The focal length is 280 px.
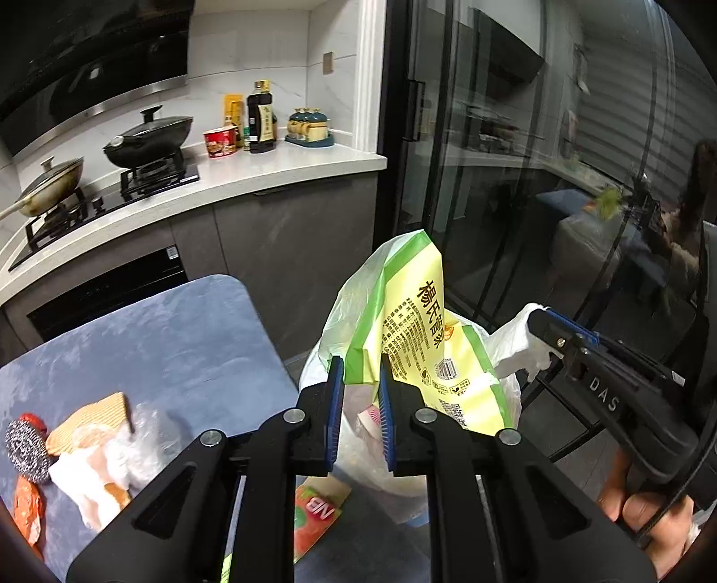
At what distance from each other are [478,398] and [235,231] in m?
0.691

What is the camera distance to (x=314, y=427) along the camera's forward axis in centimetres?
7.3

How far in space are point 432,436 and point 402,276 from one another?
0.249 feet

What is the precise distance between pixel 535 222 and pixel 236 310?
23.74 inches

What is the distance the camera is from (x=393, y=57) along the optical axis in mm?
607

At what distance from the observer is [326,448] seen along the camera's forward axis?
0.215 feet

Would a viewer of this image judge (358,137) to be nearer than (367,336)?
No

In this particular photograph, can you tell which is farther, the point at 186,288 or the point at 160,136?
the point at 160,136

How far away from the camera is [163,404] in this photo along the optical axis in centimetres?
22.4

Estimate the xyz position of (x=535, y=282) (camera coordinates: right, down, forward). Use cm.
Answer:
(41.1, -2.0, 55.5)

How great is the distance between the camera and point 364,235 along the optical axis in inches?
36.82

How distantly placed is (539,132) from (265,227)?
712mm

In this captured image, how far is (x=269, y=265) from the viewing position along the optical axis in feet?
2.573

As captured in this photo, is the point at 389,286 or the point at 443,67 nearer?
the point at 389,286

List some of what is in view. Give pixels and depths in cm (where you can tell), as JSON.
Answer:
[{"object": "yellow-green snack bag", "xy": [421, 331], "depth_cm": 13.5}, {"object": "steel scourer", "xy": [27, 448]}, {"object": "blue table", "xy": [170, 340], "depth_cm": 29.3}, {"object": "green-red wrapper", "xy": [314, 515], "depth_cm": 15.1}, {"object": "brown cracker pack", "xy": [90, 419]}, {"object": "orange wrapper", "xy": [27, 511]}]

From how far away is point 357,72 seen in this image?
673mm

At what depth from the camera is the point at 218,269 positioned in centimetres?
69.2

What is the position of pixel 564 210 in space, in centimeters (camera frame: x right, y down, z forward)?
(41.9, -16.5, 43.4)
